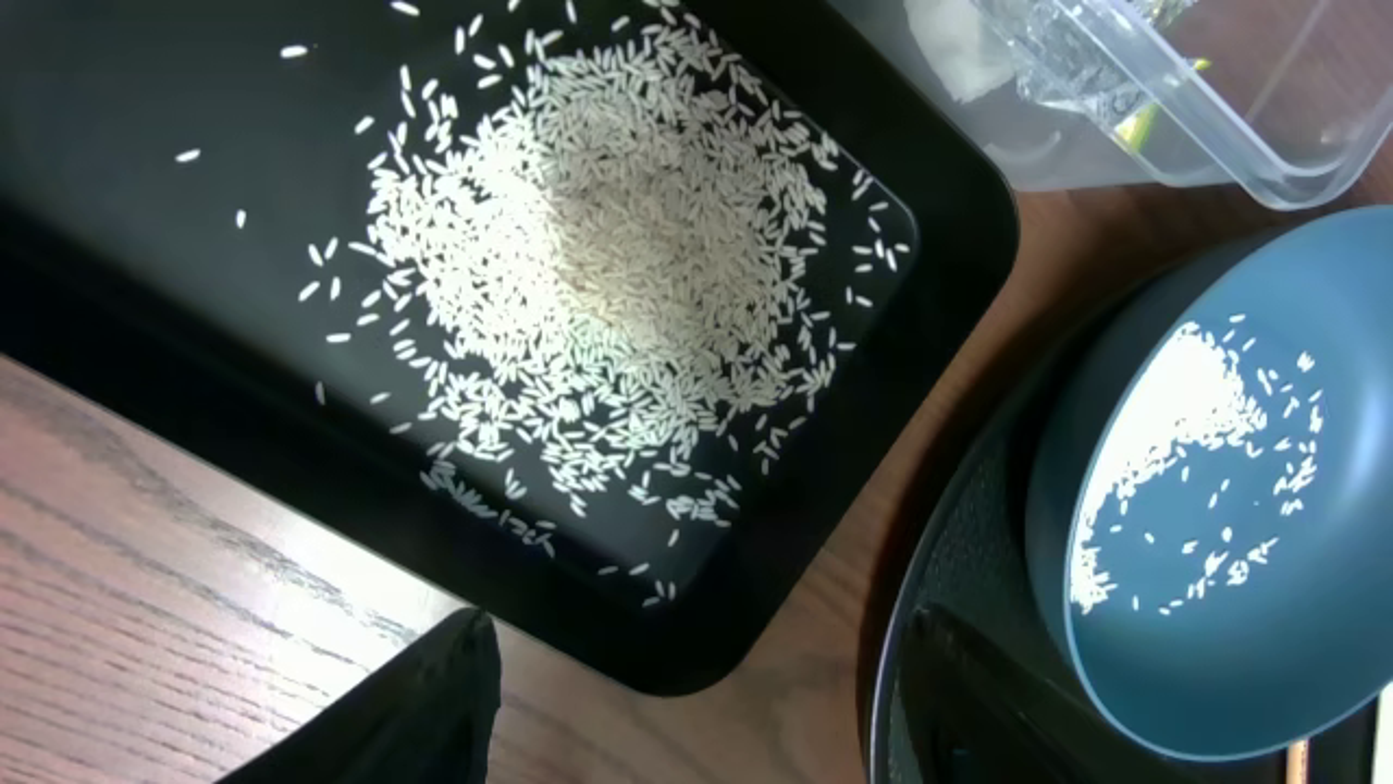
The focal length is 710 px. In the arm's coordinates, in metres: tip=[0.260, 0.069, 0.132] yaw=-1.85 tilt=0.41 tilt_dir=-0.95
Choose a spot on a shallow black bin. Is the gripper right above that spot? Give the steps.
Shallow black bin: at (133, 221)
Where the gripper would land: (584, 434)
Gap right in the image ≈ -0.123 m
Gap up in the image ≈ 0.066 m
Image right, in the arm's axes = (cos(yaw), sin(yaw)) = (cos(-1.85), sin(-1.85)) = (-0.276, -0.961)
Image up, in the arm's axes = (-sin(yaw), cos(yaw)) = (0.961, -0.276)
Move = gap right · image right + gap up · image up = -0.123 · (-0.276, -0.961) + 0.066 · (0.961, -0.276) = (0.097, 0.100) m
Target = tip + move = (0.260, 0.069) + (0.097, 0.100) = (0.357, 0.169) m
Length of the move = √(0.097² + 0.100²) = 0.139 m
Lined up (within 0.02 m)? 0.139 ≥ 0.02, so no
